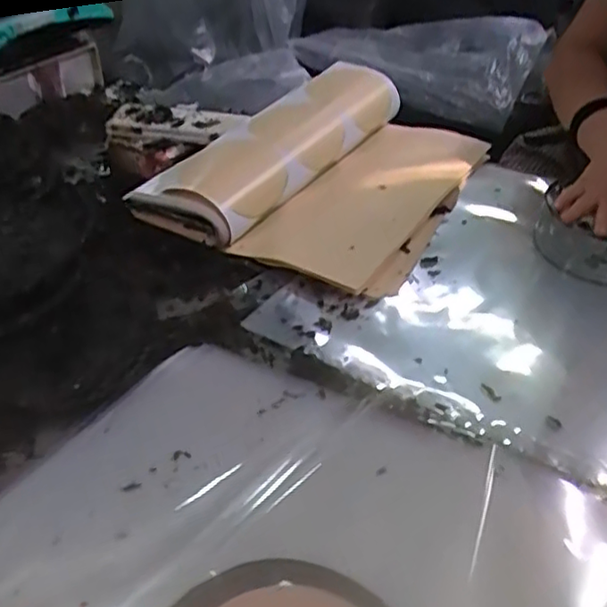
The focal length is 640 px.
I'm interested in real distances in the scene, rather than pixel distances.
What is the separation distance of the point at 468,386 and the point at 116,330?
0.361 metres

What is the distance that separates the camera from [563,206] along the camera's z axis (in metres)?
0.815

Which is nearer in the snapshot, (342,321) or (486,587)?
(486,587)

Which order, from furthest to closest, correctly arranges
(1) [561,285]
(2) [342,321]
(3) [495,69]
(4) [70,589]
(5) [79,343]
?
(3) [495,69] → (1) [561,285] → (2) [342,321] → (5) [79,343] → (4) [70,589]

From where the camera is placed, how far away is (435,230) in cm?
86.7

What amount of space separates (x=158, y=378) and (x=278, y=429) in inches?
5.37

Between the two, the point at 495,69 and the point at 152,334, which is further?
the point at 495,69

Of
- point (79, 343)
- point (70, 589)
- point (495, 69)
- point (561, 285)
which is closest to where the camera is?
point (70, 589)

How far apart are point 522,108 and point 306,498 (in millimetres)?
1658

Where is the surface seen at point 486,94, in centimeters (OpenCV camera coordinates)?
(52.3, -60.0, 184.1)

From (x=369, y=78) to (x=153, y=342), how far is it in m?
0.645

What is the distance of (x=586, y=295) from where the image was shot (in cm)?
78.7

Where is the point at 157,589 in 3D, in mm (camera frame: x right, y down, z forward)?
(-104, 205, 459)

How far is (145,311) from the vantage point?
685 mm

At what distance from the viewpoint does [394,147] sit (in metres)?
1.010

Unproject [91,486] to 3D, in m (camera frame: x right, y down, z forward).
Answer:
(-0.173, 0.150, 0.525)

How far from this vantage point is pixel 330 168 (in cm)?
94.9

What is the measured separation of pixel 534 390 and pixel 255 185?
43.8 centimetres

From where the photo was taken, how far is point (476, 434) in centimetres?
61.2

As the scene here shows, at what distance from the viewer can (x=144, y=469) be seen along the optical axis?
537 mm

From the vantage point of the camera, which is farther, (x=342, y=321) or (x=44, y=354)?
(x=342, y=321)

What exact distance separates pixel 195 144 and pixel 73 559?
58.8cm

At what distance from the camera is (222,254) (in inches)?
31.39
